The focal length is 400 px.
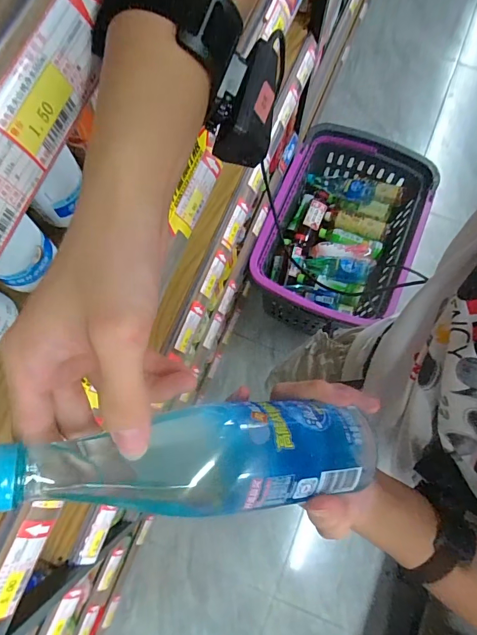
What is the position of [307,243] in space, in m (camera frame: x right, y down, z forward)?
(0.235, -0.251, 1.373)

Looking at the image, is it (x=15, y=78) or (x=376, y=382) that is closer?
(x=15, y=78)

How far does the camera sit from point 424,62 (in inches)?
71.02

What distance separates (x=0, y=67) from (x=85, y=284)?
0.110m

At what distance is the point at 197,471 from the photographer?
0.221 m

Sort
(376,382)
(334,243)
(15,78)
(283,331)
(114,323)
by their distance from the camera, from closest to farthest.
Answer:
(114,323), (15,78), (376,382), (334,243), (283,331)

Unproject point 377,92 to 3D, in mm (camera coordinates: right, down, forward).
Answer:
(629, -1023, 1862)

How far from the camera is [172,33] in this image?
7.64 inches

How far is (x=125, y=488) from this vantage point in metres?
0.207

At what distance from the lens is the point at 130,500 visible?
20.5 centimetres

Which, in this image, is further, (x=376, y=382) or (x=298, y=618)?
(x=298, y=618)

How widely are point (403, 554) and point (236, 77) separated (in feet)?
1.243

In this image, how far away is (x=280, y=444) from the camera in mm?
227

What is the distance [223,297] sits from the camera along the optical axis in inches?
43.48

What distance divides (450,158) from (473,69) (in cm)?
37.0

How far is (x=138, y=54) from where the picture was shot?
0.189 meters

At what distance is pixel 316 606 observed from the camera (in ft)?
4.320

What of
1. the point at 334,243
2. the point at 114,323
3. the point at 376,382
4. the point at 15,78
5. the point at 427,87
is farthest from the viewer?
the point at 427,87

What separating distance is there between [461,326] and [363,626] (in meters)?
1.452

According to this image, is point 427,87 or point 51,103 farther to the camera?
point 427,87

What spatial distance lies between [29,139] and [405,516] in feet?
1.246

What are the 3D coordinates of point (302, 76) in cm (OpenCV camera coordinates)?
(15.2, -57.1, 97.1)

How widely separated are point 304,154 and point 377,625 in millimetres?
1561
